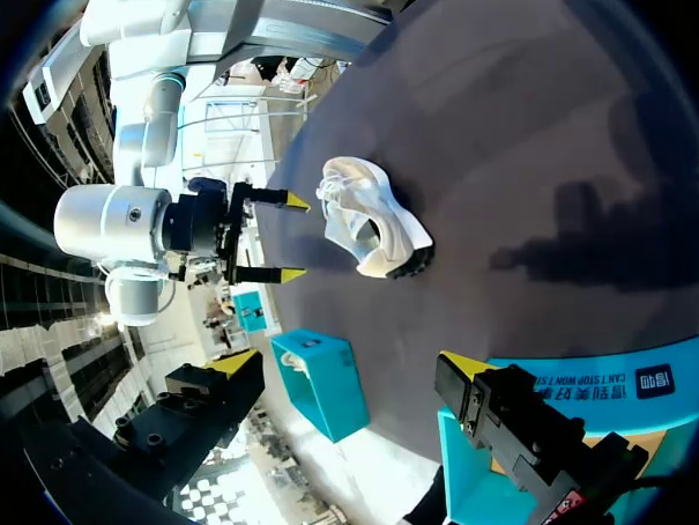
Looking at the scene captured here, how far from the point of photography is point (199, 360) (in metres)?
5.960

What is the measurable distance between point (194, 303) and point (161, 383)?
2957 mm

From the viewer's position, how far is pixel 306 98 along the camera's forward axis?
2.012m

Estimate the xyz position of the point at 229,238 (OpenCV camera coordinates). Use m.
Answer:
(-0.149, -0.029, 0.277)

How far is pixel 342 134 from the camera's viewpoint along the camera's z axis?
20.10 inches

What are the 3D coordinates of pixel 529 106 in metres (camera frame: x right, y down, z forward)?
(0.224, -0.194, 0.194)

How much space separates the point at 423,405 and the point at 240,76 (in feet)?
11.226

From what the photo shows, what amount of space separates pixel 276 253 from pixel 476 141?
2.962 ft

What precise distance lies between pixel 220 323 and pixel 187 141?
17.559 feet

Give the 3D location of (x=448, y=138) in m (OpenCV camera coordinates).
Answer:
(0.147, -0.185, 0.308)

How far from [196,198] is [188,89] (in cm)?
65.8

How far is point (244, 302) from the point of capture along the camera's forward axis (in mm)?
1641

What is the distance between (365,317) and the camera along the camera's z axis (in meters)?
0.564

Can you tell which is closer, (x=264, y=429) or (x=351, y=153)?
(x=351, y=153)

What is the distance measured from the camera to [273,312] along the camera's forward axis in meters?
1.706

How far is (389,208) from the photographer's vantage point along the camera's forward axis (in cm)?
38.6

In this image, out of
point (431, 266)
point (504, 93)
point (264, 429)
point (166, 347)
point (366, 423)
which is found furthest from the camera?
point (264, 429)

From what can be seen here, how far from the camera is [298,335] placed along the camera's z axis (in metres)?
0.820

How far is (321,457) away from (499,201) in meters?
5.976

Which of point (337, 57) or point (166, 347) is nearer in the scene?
point (337, 57)

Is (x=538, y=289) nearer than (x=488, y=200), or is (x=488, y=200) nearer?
(x=538, y=289)

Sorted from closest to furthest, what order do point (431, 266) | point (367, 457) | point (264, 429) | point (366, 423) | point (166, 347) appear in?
1. point (431, 266)
2. point (366, 423)
3. point (367, 457)
4. point (166, 347)
5. point (264, 429)

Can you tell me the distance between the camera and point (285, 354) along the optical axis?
79.3 centimetres
